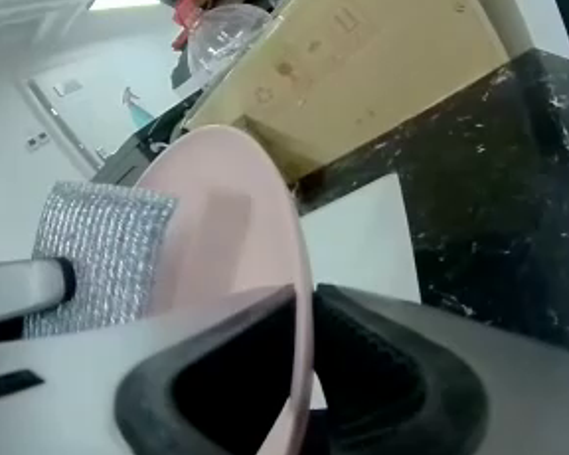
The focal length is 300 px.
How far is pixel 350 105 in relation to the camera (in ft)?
1.470

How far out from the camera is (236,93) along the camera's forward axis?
18.49 inches

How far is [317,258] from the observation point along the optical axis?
0.392 meters

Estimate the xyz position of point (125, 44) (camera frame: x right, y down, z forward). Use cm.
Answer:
(-190.2, -196.8, 280.9)

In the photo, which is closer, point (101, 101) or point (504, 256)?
point (504, 256)

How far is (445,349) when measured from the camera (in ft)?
0.232

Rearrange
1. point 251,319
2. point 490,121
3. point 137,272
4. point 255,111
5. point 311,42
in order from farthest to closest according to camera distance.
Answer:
point 255,111
point 311,42
point 490,121
point 137,272
point 251,319

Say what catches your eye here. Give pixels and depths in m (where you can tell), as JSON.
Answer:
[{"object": "plate", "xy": [245, 240]}, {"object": "scrubber", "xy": [101, 260], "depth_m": 0.151}]

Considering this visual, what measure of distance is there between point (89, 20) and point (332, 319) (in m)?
3.904

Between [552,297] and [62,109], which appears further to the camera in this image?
[62,109]

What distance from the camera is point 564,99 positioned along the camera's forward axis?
0.232m

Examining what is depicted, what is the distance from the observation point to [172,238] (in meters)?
0.210

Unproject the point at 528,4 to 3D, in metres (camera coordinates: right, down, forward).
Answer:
(0.539, -0.455, 0.402)

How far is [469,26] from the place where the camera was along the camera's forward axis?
0.317 metres

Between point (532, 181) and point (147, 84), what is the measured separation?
3.612 metres

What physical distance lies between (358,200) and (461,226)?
6.76 inches

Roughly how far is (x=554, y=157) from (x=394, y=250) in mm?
185

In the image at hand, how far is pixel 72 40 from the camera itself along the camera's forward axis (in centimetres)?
230.7
